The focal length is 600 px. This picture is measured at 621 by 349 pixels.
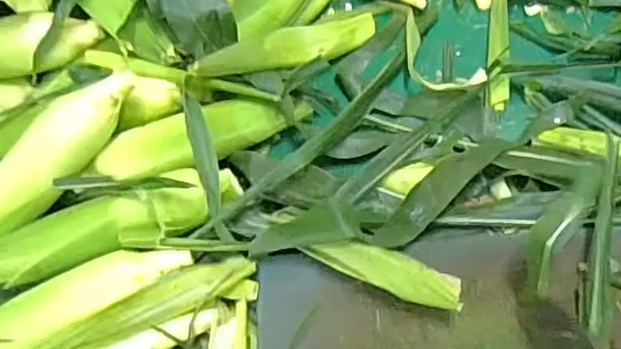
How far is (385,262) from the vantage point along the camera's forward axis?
0.474m

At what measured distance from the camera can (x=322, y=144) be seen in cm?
55.3

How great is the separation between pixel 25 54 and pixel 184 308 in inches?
11.44

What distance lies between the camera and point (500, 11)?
23.74 inches

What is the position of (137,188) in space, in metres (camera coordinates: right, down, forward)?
(-0.140, 0.011, 0.536)

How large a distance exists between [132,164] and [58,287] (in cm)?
12.2

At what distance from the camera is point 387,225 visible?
1.721 ft

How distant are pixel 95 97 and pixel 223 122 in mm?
107

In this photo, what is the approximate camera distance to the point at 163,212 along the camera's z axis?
1.779 ft

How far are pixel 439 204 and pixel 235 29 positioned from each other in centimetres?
25.9

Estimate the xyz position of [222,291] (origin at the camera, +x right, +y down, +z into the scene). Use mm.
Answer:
(-71, 99, 539)

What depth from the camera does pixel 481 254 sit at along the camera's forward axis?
0.508 metres

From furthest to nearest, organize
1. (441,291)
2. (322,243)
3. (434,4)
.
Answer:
(434,4), (322,243), (441,291)

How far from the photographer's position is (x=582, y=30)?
0.592m

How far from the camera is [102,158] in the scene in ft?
1.918

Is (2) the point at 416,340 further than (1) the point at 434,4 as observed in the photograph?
No

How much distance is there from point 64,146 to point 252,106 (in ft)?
0.527

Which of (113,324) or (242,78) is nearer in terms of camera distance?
(113,324)

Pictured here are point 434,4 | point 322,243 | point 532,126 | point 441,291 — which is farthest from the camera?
point 434,4

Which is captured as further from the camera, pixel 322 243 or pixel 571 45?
pixel 571 45

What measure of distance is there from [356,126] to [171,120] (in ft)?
0.588

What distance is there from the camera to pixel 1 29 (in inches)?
24.30

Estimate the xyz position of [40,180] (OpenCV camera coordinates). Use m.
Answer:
(-0.224, 0.004, 0.561)
